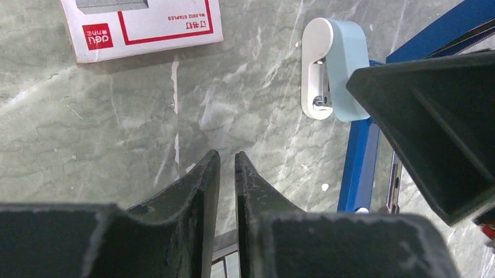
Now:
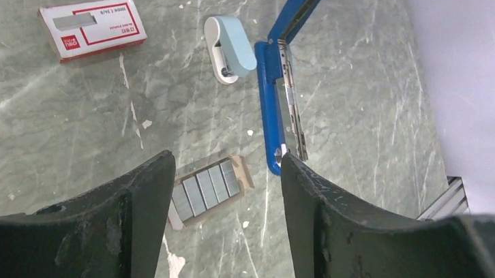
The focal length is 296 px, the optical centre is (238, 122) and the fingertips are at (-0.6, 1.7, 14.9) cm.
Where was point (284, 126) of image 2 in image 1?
[374, 181]
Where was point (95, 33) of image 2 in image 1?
[142, 25]
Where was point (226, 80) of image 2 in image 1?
[315, 114]
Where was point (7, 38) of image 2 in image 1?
out of view
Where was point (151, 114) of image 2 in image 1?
[202, 155]
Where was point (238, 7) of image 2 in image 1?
[355, 3]
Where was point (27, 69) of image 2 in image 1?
[21, 69]
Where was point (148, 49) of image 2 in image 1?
[218, 53]
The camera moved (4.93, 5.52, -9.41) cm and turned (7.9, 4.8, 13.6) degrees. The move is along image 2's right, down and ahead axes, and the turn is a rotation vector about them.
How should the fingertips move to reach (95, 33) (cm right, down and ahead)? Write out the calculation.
In image 1: (142, 25)
Lens distortion: small
With the camera's turn undone = (142, 25) rotated by (-7.9, -4.8, -13.6) degrees = (102, 94)
Disparity in y = 94 - 33 = 61 px
Pixels from centre = 94 - 122 = -28 px
Depth = (focal length × move down - pixels from centre × move ahead) / disparity = (296 × 5.52 - (-28) × (-9.41)) / 61 = (1633.92 - 263.48) / 61 = 1370.44 / 61 = 22.5 cm
Right of the camera = (x - centre x) × depth / focal length = (95 - 238) × 22.5 / 296 = -10.9 cm
Down from the camera = (y - centre y) × depth / focal length = (33 - 122) × 22.5 / 296 = -6.8 cm
From the fingertips = (right, down, depth) - fingertips = (-10.9, -6.8, 22.5) - (-0.6, 1.7, 14.9) = (-10.3, -8.5, 7.6) cm
Would closing now pinch that exact spot? no
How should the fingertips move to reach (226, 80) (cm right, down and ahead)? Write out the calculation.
In image 1: (315, 114)
Lens distortion: small
With the camera's turn undone = (315, 114) rotated by (-7.9, -4.8, -13.6) degrees = (290, 140)
Disparity in x = 290 - 226 = 64 px
Pixels from centre = 290 - 238 = 52 px
Depth = (focal length × move right - pixels from centre × move ahead) / disparity = (296 × 4.93 - 52 × (-9.41)) / 64 = (1459.28 - (-489.32)) / 64 = 1948.6 / 64 = 30.4 cm
Right of the camera = (x - centre x) × depth / focal length = (226 - 238) × 30.4 / 296 = -1.2 cm
Down from the camera = (y - centre y) × depth / focal length = (80 - 122) × 30.4 / 296 = -4.3 cm
From the fingertips = (right, down, depth) - fingertips = (-1.2, -4.3, 30.4) - (-0.6, 1.7, 14.9) = (-0.6, -6.0, 15.5) cm
Would closing now pinch that exact spot? no
